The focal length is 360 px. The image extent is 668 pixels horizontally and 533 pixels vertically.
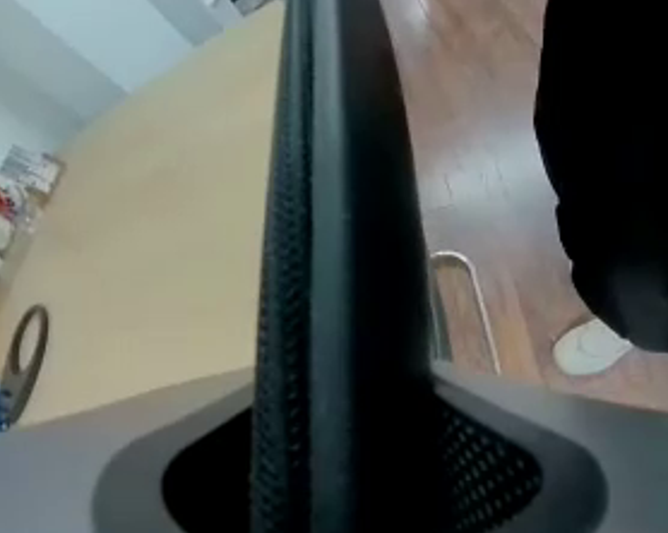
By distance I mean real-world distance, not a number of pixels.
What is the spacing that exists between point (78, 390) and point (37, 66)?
3.651 ft

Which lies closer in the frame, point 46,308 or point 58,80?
point 46,308

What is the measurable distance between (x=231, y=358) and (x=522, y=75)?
126.0cm

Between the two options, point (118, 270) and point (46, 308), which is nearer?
point (118, 270)

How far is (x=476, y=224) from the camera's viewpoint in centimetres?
101.5

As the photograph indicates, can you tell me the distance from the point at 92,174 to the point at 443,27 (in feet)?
4.626

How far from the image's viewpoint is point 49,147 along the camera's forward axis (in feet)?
3.321

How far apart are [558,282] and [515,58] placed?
0.812 m

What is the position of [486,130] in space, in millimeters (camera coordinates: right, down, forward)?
(505, -430, 1062)

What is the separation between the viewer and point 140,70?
1.121 metres

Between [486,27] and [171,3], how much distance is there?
1512mm

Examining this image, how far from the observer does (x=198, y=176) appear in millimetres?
452

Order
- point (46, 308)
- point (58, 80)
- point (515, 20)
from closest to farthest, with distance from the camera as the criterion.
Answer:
1. point (46, 308)
2. point (58, 80)
3. point (515, 20)

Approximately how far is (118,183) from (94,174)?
134 mm

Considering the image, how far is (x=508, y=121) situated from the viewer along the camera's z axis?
103.2 centimetres

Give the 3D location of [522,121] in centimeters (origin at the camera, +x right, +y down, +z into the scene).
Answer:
(61.3, -44.5, 100.6)

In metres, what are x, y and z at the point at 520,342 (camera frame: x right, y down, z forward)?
(0.474, 0.210, 0.888)

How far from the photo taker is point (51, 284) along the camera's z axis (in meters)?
0.577

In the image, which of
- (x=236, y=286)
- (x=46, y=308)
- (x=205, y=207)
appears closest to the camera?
(x=236, y=286)

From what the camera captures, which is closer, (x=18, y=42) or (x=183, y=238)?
(x=183, y=238)

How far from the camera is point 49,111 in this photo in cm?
100.8

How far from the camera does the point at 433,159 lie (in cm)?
113.2

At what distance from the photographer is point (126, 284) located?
0.455 meters
